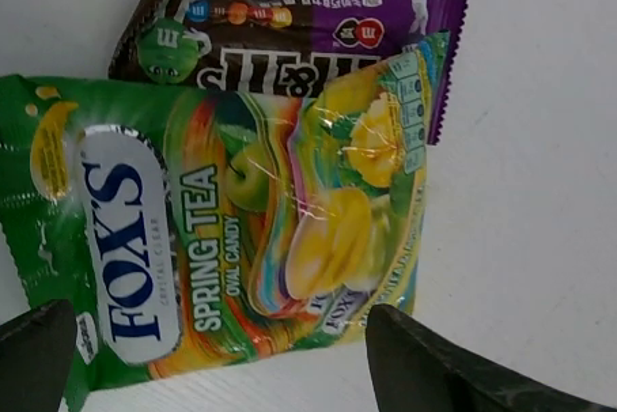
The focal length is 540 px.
Robot, how far are your fingertips from the green packet located at x=215, y=229?
Answer:
4.3cm.
How far are the tips of the gripper jaws from the candy bag located at x=215, y=38?
Answer:
10.0cm.
